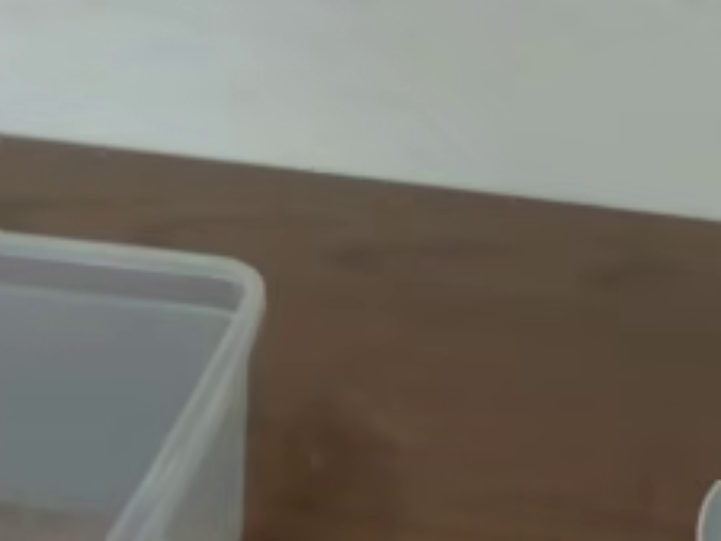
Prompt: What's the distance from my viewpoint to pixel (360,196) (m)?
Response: 0.617 m

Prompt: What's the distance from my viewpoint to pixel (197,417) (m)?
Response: 0.258 m

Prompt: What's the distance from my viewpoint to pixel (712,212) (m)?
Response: 0.593 m

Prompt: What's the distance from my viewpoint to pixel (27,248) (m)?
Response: 0.347 m

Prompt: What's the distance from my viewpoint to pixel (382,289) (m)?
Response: 0.518 m

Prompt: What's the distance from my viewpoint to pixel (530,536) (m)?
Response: 0.359 m

